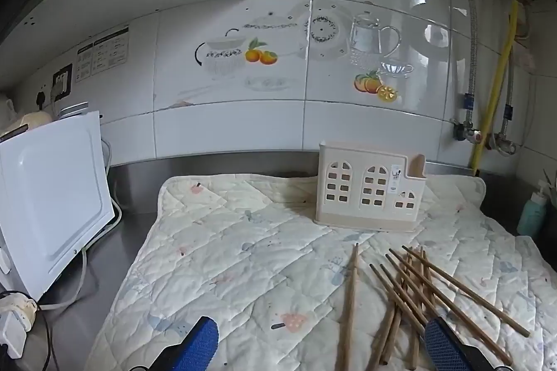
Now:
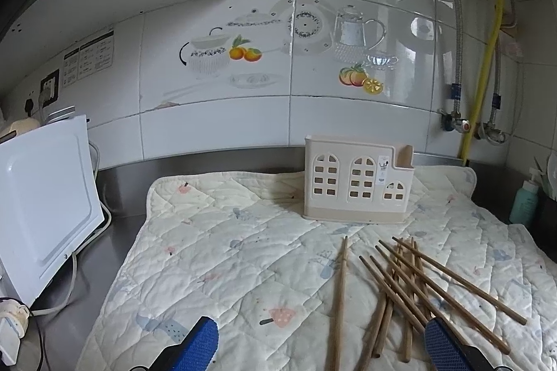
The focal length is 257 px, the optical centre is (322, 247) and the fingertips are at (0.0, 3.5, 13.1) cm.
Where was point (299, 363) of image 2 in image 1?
[309, 368]
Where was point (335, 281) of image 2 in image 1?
[346, 288]
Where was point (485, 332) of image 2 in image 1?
[489, 343]
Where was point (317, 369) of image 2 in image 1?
out of view
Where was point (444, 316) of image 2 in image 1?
[448, 324]
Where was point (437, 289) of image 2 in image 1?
[444, 299]
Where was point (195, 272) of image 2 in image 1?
[207, 274]
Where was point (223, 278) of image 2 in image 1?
[235, 281]
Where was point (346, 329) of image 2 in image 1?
[356, 336]
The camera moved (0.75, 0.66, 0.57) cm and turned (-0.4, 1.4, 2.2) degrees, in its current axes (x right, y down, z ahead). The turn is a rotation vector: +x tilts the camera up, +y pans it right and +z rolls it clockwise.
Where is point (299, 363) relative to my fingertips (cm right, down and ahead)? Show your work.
Match in image 1: (309, 368)
Lens distortion: small
With the camera's turn undone = (309, 368) rotated by (0.4, -1.4, -2.2) degrees = (307, 367)
Parallax in x = 307 - 299 = 8 px, too small to triangulate
Depth: about 20.6 cm
Right of the camera: about -1.9 cm
Down from the camera: about 10.1 cm
Offset = (right, down, depth) - fingertips = (-1.9, 10.1, 20.6) - (0.0, 3.5, 13.1) = (-1.9, 6.6, 7.5) cm
Between the fingers? no
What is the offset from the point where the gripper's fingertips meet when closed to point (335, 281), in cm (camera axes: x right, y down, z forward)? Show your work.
Match in image 1: (346, 288)
Lens distortion: small
With the camera's turn undone = (346, 288) rotated by (0.4, -1.4, -2.2) degrees = (341, 285)
Parallax in x = 341 - 335 = 6 px, too small to triangulate
Depth: about 30.7 cm
Right of the camera: about 1.7 cm
Down from the camera: about 4.1 cm
Offset = (right, down, depth) - fingertips = (1.7, 4.1, 30.7) - (0.0, 3.5, 13.1) = (1.7, 0.6, 17.6) cm
Between the fingers? no
